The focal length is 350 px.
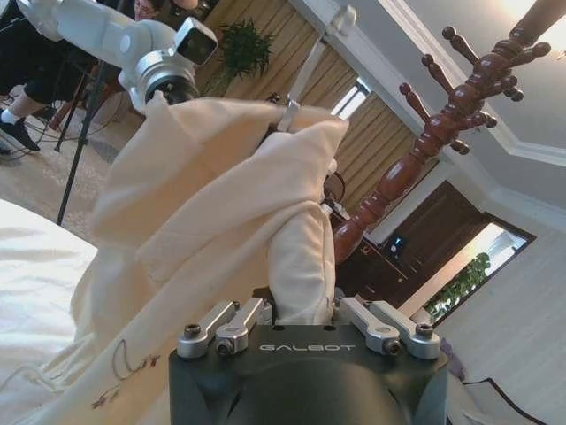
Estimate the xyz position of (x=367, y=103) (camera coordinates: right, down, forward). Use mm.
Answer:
(1236, -1563, 4829)

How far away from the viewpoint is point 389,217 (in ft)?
16.75

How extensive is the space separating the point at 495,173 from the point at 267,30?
348.9 centimetres

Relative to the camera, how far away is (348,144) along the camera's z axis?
193.92 inches

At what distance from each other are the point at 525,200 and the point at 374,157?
6.568ft

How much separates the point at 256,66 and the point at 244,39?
0.39 meters

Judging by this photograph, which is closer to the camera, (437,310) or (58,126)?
(58,126)

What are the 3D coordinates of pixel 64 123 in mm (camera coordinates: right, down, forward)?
(-1465, -623, 2340)

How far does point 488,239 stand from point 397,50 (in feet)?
9.64

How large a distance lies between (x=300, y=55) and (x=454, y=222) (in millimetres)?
3110

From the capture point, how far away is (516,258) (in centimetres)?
400.1

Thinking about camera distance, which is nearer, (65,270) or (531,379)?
(65,270)

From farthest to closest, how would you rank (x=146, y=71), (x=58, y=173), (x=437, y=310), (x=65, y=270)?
(x=437, y=310) → (x=58, y=173) → (x=65, y=270) → (x=146, y=71)

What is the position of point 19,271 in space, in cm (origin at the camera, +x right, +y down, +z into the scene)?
(-43.9, 9.6, 58.1)

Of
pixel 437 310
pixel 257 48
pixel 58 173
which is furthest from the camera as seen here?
pixel 437 310

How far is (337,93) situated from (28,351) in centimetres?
484.6

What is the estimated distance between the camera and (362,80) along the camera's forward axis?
478.5cm

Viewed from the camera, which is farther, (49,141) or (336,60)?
(336,60)

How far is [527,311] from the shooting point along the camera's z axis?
352.6cm

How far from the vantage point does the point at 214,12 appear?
427.5 centimetres

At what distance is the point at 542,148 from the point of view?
10.921 ft

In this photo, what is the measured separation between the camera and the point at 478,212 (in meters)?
4.80

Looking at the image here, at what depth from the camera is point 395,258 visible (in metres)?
3.65
